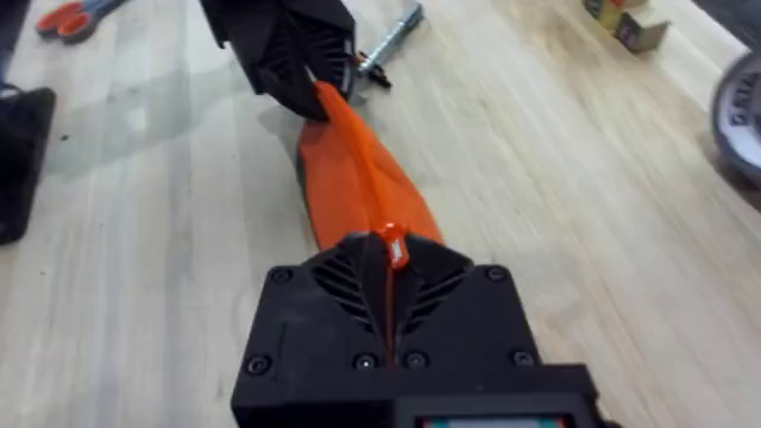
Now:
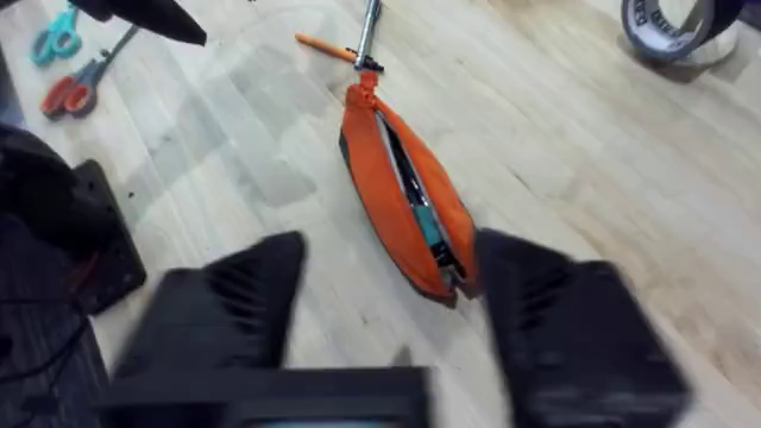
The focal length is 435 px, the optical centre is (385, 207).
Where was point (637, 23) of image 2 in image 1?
[732, 121]
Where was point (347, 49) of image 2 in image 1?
[360, 52]
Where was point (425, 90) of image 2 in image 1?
[429, 125]
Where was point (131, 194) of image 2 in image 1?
[64, 137]
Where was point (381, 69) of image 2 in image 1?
[387, 85]
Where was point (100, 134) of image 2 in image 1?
[76, 67]
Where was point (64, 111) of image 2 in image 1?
[55, 33]
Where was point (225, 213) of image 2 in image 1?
[141, 192]
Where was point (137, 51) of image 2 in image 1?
out of view
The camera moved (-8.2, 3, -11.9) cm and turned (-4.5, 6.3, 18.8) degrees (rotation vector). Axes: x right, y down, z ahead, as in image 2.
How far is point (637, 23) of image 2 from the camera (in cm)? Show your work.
In image 1: (732, 121)
Lens distortion: small
With the camera's turn undone = (732, 121) rotated by (4.5, -6.3, -18.8) degrees = (621, -3)
Shift in y = -3 − 23 = -26 px
Pixels from centre = -3 − 207 = -210 px
Depth = (focal length × move down − pixels from centre × move ahead) / shift = (435 × 3 − (-210) × (-11.9)) / (-26) = (1305 − 2499) / (-26) = -1194 / (-26) = 45.9 cm
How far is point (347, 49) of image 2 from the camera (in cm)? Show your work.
In image 1: (360, 52)
Lens distortion: small
With the camera's turn undone = (360, 52) rotated by (4.5, -6.3, -18.8) degrees = (254, 35)
Shift in x = 254 − 347 = -93 px
Pixels from centre = 254 − 385 = -131 px
Depth = (focal length × move right − pixels from centre × move ahead) / shift = (435 × (-8.2) − (-131) × (-11.9)) / (-93) = (-3567 − 1558.9) / (-93) = -5125.9 / (-93) = 55.1 cm
